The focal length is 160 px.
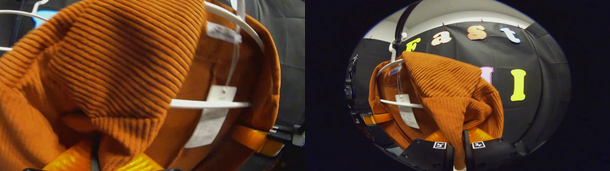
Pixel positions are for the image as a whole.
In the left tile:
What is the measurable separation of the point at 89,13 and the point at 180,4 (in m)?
0.051

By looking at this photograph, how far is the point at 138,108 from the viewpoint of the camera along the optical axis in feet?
0.250

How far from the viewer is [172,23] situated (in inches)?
2.77

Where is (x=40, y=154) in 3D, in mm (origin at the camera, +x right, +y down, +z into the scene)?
(-70, 59, 75)

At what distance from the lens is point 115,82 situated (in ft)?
0.251

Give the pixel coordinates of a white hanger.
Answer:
(233, 19)

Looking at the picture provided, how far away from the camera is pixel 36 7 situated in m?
0.238

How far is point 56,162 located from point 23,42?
9.4 cm

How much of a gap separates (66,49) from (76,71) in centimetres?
1.6

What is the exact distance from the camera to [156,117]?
79 millimetres

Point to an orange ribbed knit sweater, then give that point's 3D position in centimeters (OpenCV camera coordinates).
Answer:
[112, 58], at (-2.0, -1.6, 7.4)

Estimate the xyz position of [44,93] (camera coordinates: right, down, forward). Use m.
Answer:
(-0.066, 0.008, 0.078)

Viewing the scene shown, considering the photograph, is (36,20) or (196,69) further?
(36,20)

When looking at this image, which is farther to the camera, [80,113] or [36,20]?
[36,20]

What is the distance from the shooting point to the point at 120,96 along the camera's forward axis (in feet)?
0.253

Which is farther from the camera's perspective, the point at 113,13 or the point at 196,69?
the point at 196,69

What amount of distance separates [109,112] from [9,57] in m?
0.075

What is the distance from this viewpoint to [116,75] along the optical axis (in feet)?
0.249

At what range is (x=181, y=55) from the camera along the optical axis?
2.93 inches
